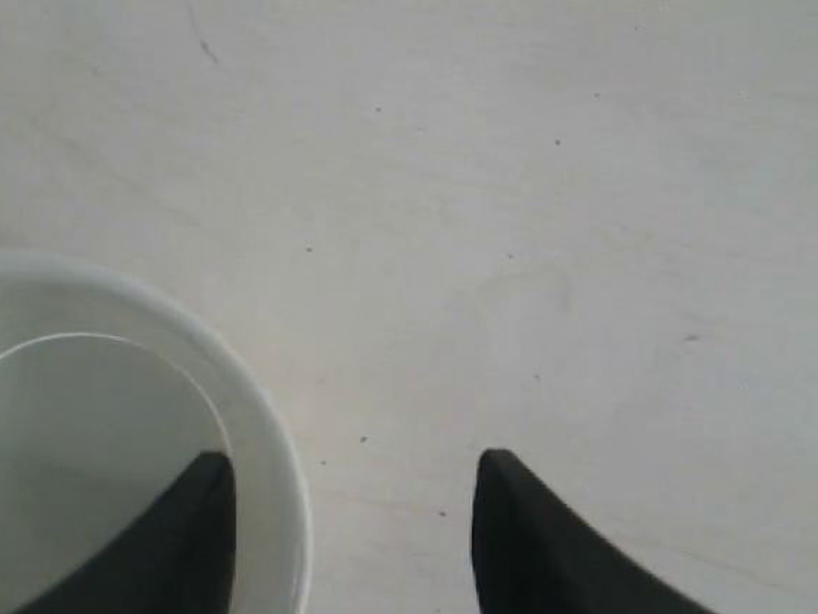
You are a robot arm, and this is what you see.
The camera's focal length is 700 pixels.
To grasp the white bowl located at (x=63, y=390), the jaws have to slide left.
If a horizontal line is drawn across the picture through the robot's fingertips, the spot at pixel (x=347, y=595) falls below it.
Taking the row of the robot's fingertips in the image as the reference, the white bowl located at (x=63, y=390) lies above it.
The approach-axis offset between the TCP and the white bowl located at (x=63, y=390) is 7.6 centimetres.
